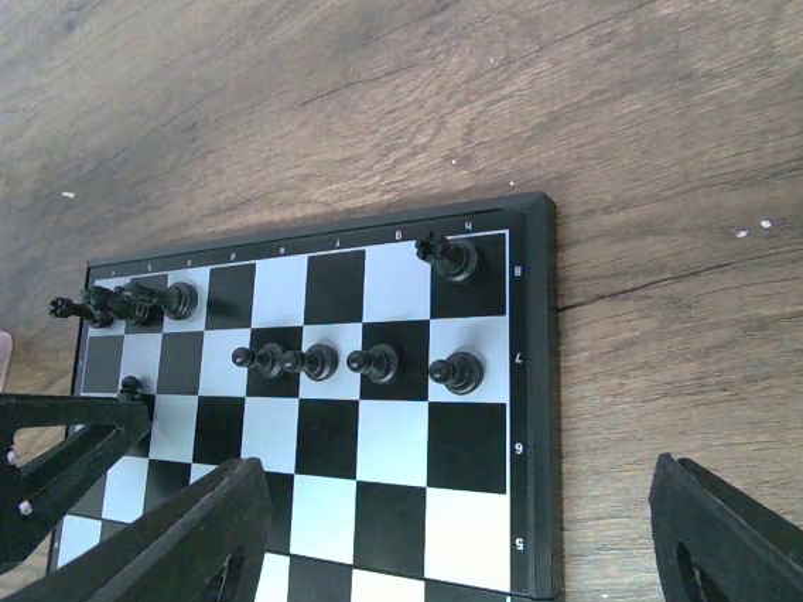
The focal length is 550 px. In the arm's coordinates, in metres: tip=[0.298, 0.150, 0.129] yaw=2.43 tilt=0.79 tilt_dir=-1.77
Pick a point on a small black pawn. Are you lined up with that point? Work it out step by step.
Small black pawn: pixel (460, 372)
Spot straight below the gripper: (604, 455)
Offset right in the picture: about -0.042 m
Offset up in the picture: about 0.029 m
Picture right, in the arm's axes = (cos(yaw), sin(yaw)) = (cos(2.43), sin(2.43)) = (-0.757, 0.653)
Picture up, in the arm's axes = (-sin(yaw), cos(yaw)) = (-0.653, -0.757)
Move = offset right * picture right + offset up * picture up = -0.042 * (-0.757, 0.653) + 0.029 * (-0.653, -0.757) = (0.013, -0.049) m
Target = tip + move = (0.298, 0.150) + (0.013, -0.049) = (0.311, 0.101) m
Distance to move = sqrt(0.013^2 + (-0.049)^2) = 0.051 m
Lined up (within 0.02 m)? 0.051 >= 0.02, so no
